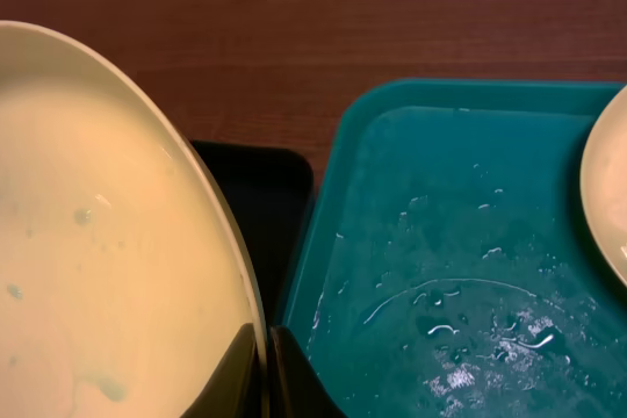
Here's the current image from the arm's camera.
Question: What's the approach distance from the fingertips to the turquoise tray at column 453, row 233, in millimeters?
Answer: 133 millimeters

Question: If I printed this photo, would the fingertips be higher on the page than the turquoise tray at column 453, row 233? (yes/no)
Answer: no

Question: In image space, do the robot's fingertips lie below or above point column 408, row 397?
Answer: above

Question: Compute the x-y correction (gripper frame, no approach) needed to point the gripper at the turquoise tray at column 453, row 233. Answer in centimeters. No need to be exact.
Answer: right: 12 centimeters, down: 4 centimeters

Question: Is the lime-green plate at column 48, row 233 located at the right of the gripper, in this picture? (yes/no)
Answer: no

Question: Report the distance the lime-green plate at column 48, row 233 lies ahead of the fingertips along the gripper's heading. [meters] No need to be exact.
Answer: 0.04 meters

